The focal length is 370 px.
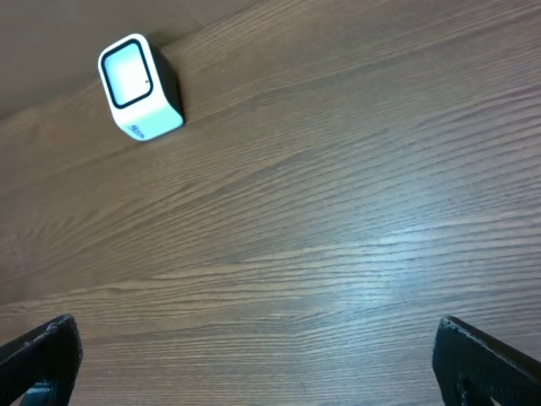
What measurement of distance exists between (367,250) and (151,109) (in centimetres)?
34.0

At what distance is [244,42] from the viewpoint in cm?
53.8

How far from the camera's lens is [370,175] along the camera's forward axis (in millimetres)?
424

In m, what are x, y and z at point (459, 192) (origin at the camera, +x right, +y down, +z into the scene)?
(0.196, -0.011, 0.386)

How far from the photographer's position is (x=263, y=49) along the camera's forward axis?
0.522m

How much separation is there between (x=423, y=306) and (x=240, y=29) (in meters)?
0.449

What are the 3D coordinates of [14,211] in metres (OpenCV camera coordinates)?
(-0.471, 0.016, 0.646)

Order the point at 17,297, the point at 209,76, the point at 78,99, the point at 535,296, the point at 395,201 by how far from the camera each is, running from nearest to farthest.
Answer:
the point at 535,296, the point at 395,201, the point at 209,76, the point at 17,297, the point at 78,99

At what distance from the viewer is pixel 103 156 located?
0.593 m

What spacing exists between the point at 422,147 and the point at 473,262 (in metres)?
0.132

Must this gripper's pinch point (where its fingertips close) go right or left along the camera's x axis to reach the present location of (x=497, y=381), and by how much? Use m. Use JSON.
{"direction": "right", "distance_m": 0.049}

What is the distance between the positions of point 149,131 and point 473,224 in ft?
1.441

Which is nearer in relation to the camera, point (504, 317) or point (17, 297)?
point (504, 317)

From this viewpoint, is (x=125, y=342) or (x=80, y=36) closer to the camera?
(x=125, y=342)

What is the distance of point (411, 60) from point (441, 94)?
2.23 inches

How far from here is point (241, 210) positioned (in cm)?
47.4

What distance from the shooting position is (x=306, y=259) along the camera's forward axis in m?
0.428

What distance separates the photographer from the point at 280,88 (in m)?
0.496

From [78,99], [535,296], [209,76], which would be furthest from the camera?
[78,99]

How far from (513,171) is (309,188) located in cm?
21.0

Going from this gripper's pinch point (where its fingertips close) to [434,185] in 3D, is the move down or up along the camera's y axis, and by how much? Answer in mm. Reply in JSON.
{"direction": "up", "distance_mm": 53}

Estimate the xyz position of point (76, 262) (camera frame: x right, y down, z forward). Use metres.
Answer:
(-0.306, 0.093, 0.561)

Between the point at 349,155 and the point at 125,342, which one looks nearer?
the point at 349,155

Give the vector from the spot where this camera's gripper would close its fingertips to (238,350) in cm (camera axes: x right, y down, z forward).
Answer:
(-3.4, 14.0, 33.8)

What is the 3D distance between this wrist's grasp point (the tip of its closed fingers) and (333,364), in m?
0.334

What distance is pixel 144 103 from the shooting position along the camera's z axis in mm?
498

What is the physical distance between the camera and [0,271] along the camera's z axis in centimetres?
62.1
